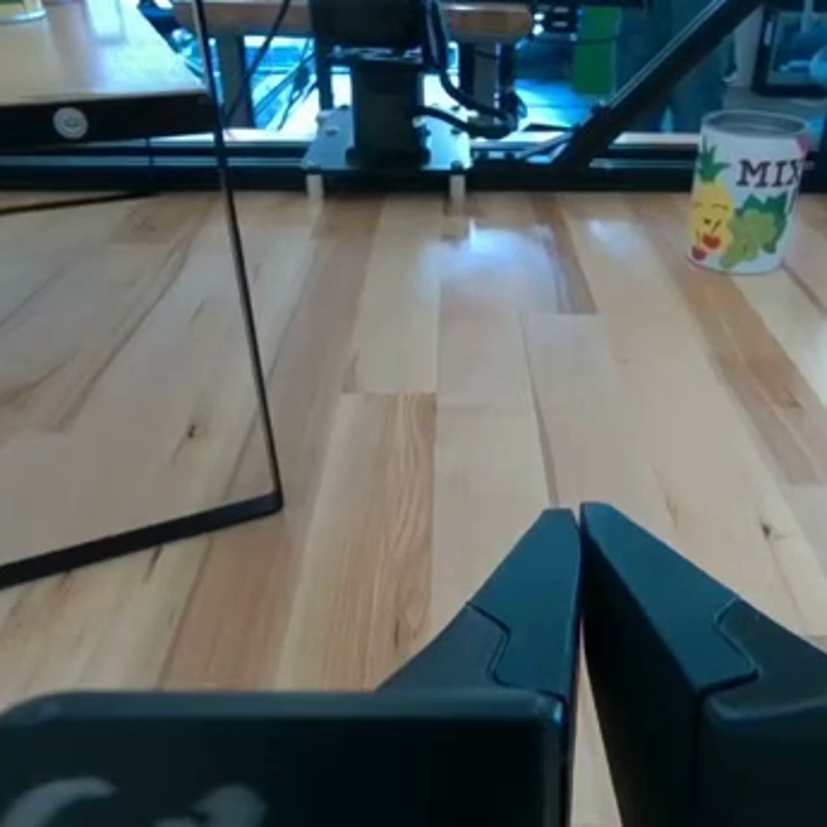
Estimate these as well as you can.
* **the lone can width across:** 6.1 centimeters.
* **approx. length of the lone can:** 9.8 centimeters.
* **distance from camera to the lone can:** 44.8 centimeters.
